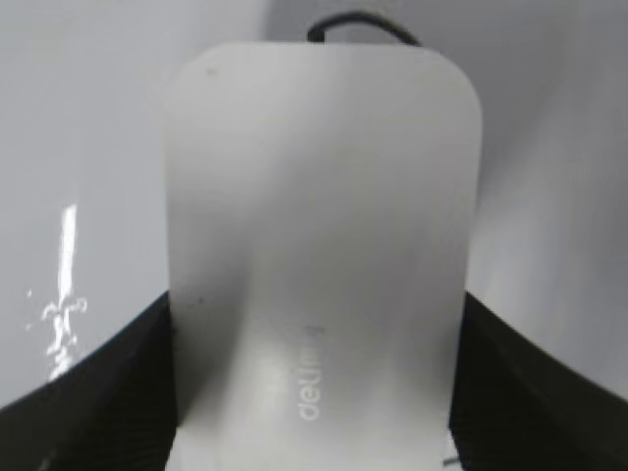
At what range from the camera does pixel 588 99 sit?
0.471 ft

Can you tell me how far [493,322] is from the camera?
0.095 m

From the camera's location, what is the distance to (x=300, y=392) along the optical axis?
0.106 meters

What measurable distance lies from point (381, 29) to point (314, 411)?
4.33 inches

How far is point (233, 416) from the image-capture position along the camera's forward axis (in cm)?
10.6

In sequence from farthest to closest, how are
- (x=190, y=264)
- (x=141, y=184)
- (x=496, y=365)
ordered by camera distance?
(x=141, y=184) > (x=190, y=264) > (x=496, y=365)

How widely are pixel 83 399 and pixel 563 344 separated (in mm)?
148

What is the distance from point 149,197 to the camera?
6.73 inches

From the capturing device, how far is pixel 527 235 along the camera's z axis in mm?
155

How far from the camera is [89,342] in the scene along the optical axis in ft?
0.620

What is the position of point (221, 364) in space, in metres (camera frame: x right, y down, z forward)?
(-0.021, 0.032, 0.105)

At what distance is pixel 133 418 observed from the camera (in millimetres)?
85

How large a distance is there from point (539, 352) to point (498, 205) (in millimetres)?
77

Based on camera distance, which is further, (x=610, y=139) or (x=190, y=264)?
(x=610, y=139)

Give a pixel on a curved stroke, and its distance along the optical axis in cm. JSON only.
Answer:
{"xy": [356, 17], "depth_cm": 14.6}

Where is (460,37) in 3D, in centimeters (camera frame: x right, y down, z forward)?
(4.3, -5.4, 14.5)

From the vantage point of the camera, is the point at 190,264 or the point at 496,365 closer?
the point at 496,365

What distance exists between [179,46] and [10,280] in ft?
0.369
